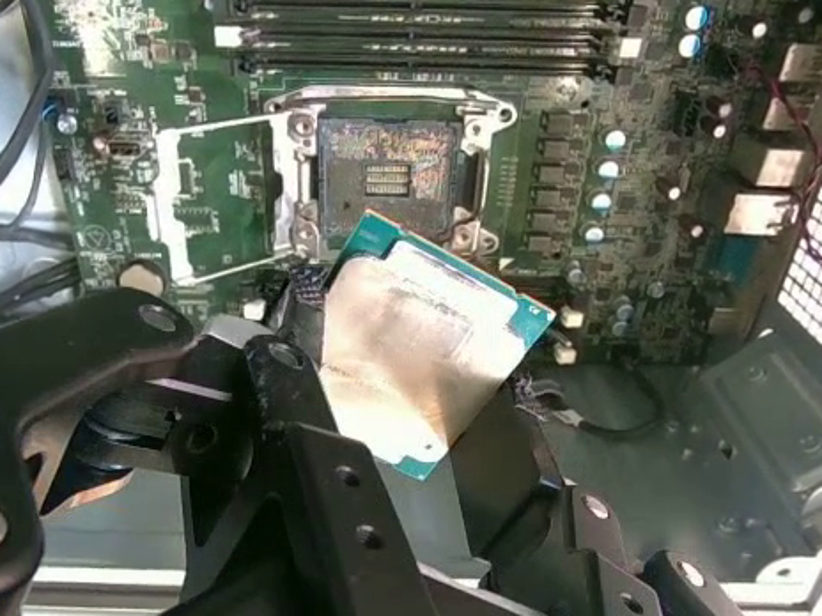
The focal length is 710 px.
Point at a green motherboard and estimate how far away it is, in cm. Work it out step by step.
Position in the image: (550, 130)
Opposite edges: (59, 171), (764, 171)
Size in pixels = 764 − 59 = 705 px
Real size ≈ 28.7 cm
Depth = focal length × real size ÷ size in pixels = 710 × 28.7 ÷ 705 = 28.9 cm
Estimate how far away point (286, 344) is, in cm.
12.0
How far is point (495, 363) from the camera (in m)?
0.15
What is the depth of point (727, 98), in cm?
27.6
